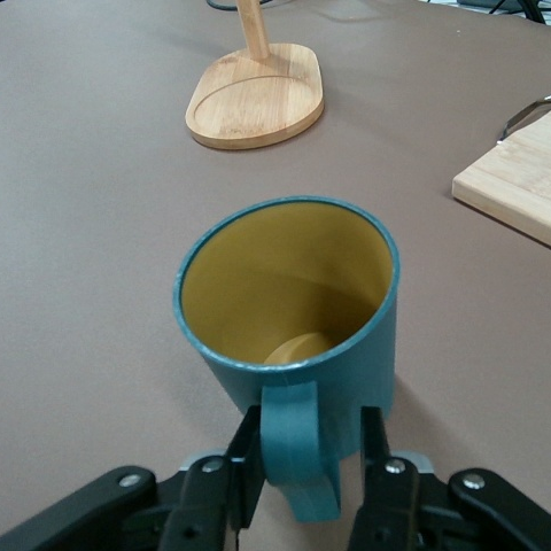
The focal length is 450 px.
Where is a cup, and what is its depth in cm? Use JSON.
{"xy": [285, 289], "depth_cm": 22.2}
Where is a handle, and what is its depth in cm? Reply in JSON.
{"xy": [297, 467], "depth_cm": 13.6}
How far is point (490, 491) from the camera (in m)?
0.105
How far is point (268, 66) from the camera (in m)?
0.494
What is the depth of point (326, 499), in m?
0.166
